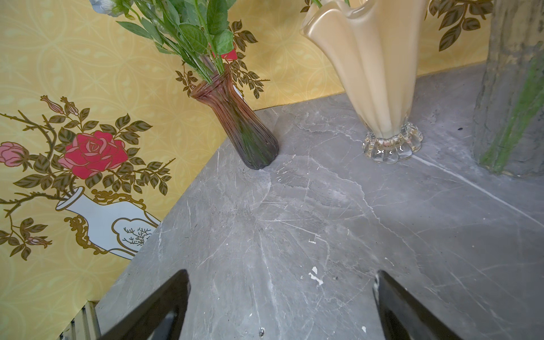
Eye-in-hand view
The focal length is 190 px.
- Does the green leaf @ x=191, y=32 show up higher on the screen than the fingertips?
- yes
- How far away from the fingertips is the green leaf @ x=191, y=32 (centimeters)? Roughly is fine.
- around 36 cm
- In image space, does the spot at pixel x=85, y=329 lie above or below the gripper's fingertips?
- below
